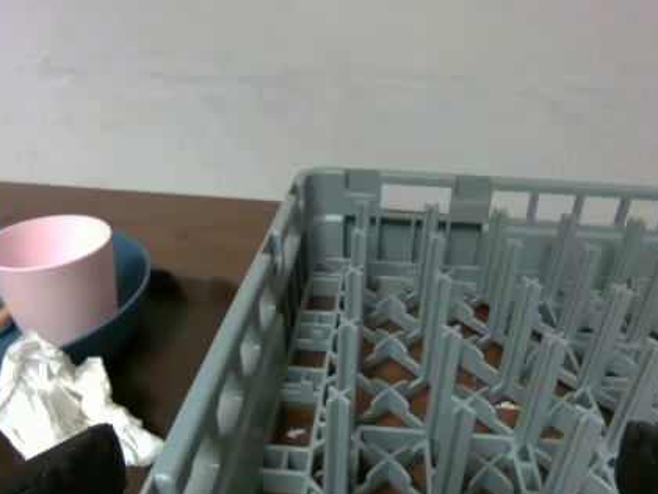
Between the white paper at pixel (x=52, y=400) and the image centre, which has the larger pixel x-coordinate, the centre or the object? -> the centre
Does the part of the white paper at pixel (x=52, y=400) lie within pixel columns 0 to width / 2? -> yes
